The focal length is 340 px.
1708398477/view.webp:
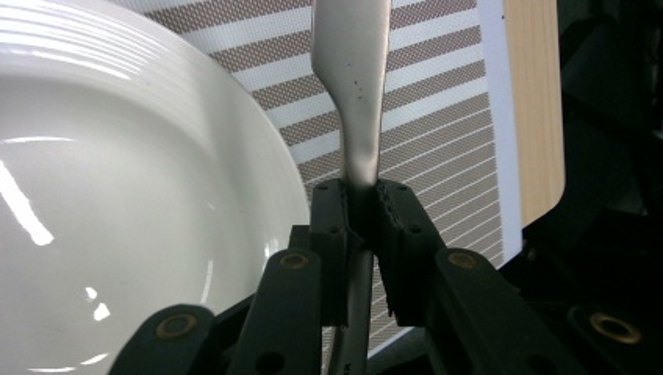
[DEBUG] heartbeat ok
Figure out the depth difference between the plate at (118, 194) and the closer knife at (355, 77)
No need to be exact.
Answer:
Approximately 76 millimetres.
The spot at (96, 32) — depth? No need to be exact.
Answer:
Approximately 118 millimetres.
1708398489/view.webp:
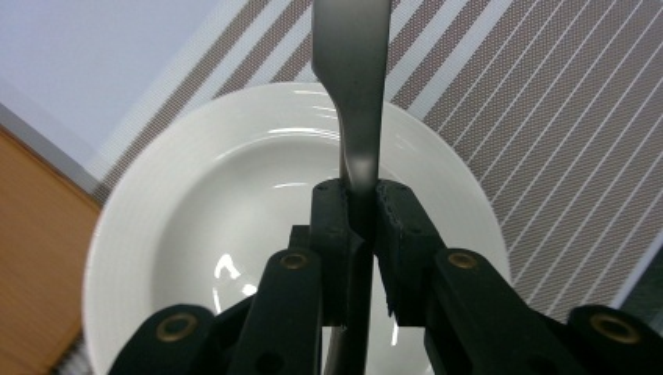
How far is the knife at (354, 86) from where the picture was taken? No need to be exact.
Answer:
Approximately 80 millimetres.
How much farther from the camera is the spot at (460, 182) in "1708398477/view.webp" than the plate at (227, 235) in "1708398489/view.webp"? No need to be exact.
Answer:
53 millimetres.
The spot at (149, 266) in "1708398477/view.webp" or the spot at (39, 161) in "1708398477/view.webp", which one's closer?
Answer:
The spot at (39, 161) in "1708398477/view.webp".
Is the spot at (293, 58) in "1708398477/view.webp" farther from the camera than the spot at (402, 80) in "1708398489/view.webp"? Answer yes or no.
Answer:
No.
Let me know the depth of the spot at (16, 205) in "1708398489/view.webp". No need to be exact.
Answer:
Approximately 205 millimetres.
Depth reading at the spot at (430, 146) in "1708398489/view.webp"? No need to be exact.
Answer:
Approximately 172 millimetres.
